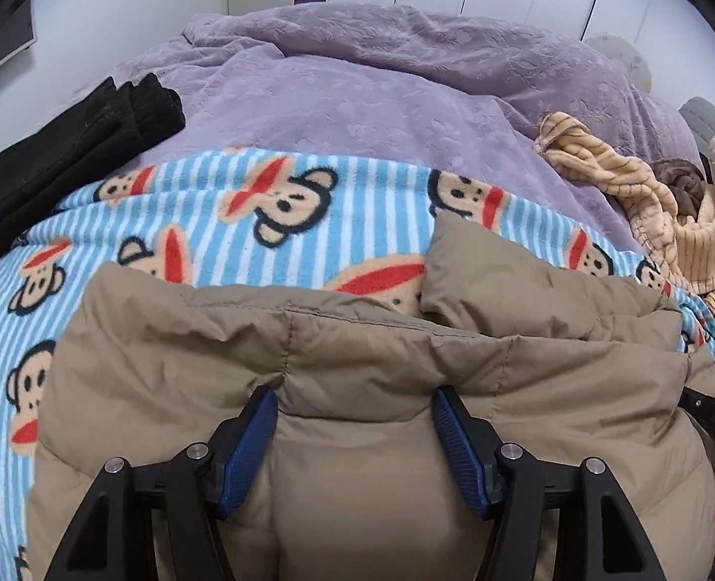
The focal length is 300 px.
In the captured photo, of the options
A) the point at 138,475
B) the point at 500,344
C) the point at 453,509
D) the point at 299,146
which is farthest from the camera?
the point at 299,146

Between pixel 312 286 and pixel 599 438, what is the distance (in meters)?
0.177

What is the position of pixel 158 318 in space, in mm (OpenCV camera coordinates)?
(-85, 10, 110)

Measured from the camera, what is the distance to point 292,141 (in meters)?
0.259

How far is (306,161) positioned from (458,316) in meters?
0.168

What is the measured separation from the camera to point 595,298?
16.6cm

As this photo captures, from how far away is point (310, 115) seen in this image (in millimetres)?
295

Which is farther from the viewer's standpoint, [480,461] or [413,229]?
[413,229]

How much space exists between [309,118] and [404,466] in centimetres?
32.6

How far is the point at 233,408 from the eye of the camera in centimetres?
10.7

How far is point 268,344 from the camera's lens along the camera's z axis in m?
0.109

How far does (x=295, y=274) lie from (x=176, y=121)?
26.5cm

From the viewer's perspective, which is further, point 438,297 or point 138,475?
point 438,297

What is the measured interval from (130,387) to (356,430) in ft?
0.328

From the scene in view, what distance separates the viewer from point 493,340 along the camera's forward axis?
109 mm

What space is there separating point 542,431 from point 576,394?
26 millimetres

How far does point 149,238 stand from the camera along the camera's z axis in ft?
0.565

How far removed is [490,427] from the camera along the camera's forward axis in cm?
8.1

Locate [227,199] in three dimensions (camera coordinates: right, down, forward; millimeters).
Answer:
(-92, -66, 194)

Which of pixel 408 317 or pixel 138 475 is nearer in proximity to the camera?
pixel 138 475

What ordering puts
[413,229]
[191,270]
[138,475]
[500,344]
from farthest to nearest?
[413,229], [191,270], [500,344], [138,475]

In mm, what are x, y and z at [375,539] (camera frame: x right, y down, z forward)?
(6, 81, 74)

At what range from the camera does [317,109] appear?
0.305m
